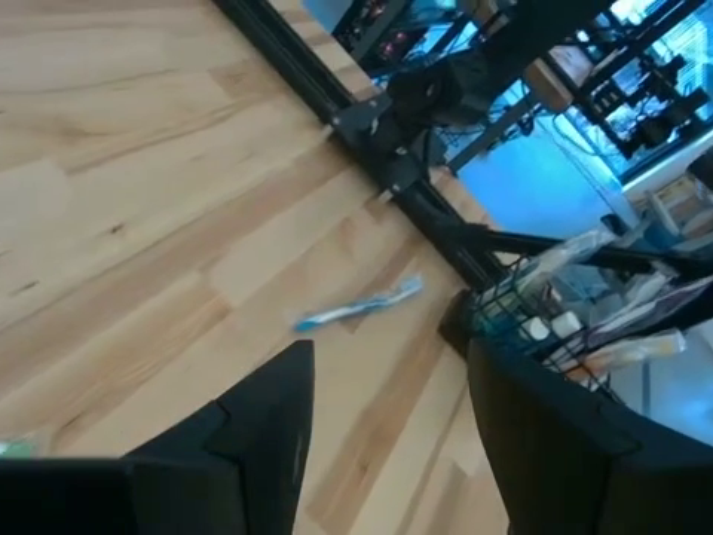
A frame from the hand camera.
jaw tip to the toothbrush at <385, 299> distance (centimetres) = 39.2
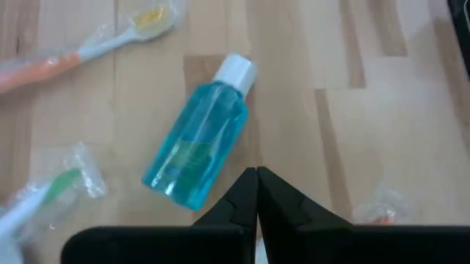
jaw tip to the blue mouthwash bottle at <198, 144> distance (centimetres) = 3.9
